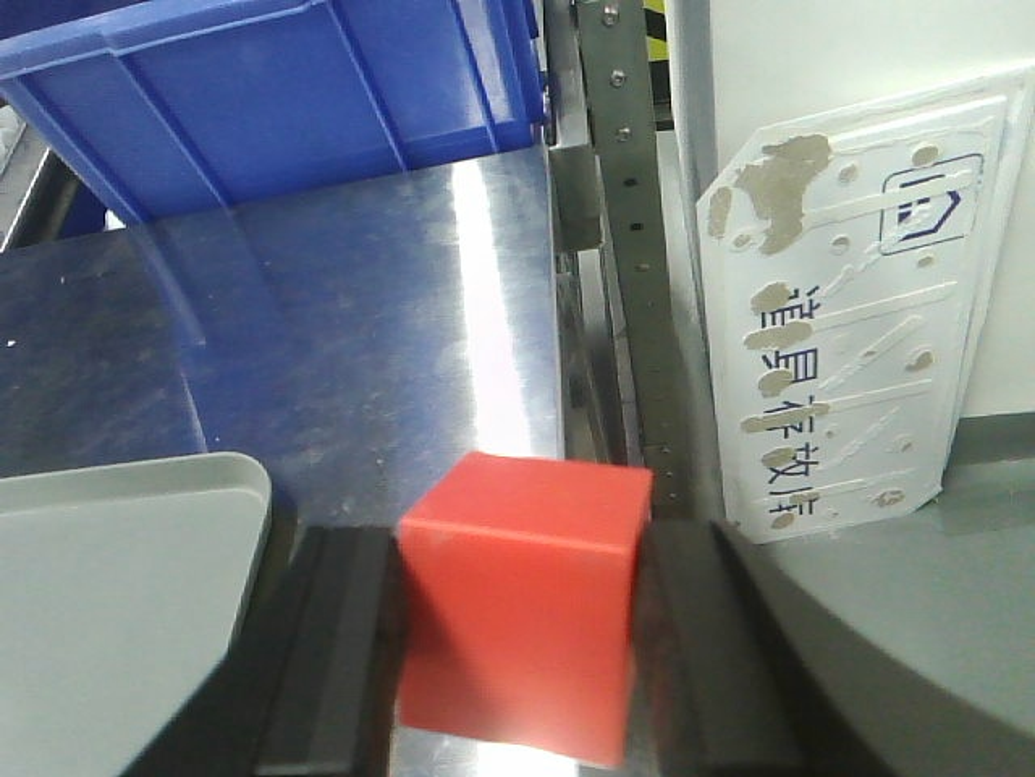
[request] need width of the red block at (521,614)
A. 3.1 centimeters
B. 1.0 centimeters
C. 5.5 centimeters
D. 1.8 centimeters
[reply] A.
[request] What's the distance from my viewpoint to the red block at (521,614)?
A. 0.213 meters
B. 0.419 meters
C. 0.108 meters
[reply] C.
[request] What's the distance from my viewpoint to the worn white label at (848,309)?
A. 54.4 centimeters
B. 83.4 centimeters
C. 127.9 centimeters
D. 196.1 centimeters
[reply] B.
